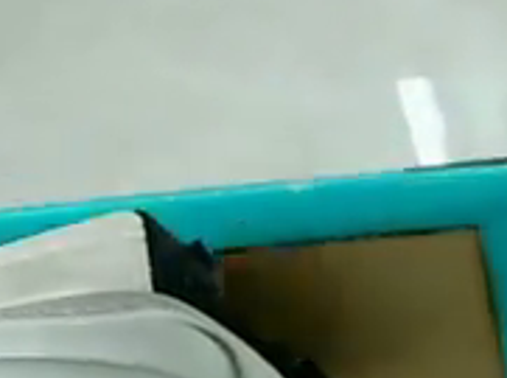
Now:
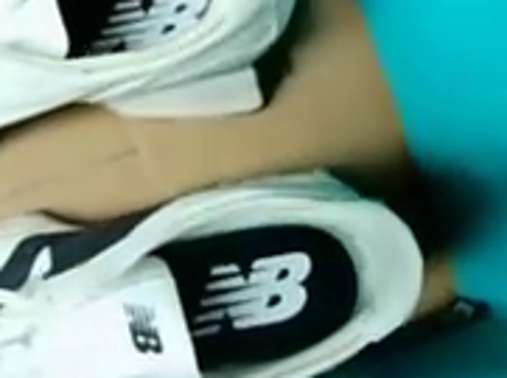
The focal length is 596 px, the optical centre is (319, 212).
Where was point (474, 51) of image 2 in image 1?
out of view
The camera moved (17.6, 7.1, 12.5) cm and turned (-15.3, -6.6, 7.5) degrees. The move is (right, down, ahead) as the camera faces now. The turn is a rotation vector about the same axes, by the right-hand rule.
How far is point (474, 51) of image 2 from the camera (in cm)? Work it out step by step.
In image 1: out of view, so can't triangulate
Estimated depth ≈ 22.6 cm
